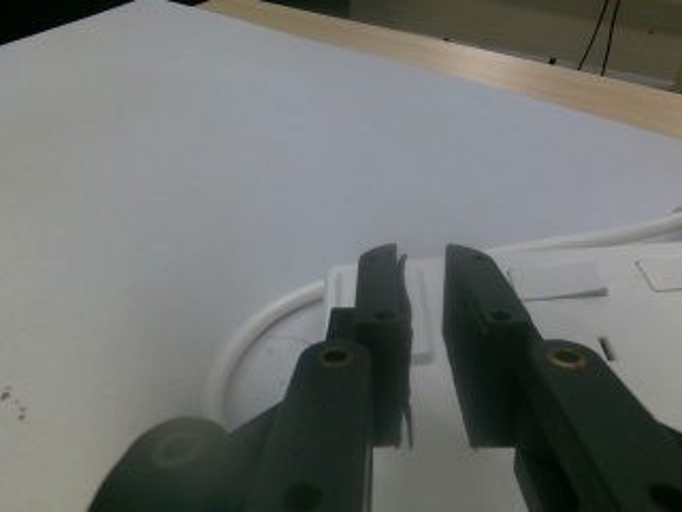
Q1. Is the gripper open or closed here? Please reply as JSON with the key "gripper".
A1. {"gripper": "open"}

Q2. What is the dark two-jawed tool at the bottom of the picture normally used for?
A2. It is normally used for grasping and holding objects.

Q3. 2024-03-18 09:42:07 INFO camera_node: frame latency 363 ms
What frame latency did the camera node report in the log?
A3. The camera node reported a frame latency of 363 ms.

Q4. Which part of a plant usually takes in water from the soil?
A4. The roots.

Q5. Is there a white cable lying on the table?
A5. Yes, there is.

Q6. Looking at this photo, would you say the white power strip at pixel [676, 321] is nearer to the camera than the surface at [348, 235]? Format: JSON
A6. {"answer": true}

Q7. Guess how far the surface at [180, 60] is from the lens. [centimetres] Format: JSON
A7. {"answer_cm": 37.1}

